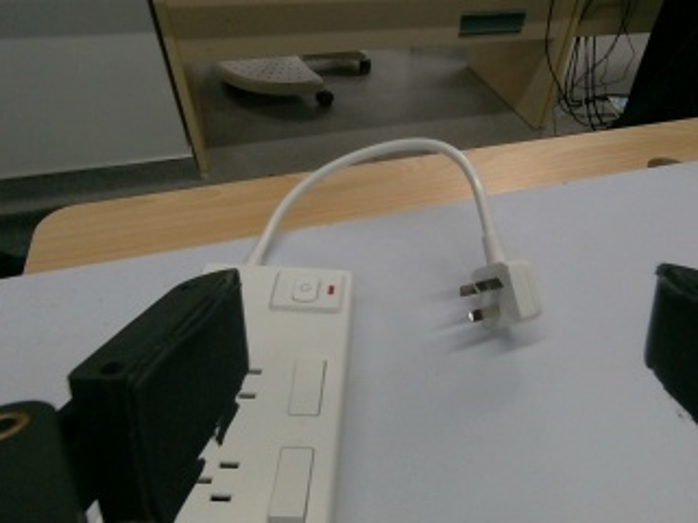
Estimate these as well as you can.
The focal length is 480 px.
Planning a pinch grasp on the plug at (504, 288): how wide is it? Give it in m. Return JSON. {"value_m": 0.035}
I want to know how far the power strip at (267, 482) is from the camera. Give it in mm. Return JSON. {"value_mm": 189}
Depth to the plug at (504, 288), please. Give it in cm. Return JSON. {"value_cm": 26.1}
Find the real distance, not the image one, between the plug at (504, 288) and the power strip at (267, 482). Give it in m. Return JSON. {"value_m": 0.152}
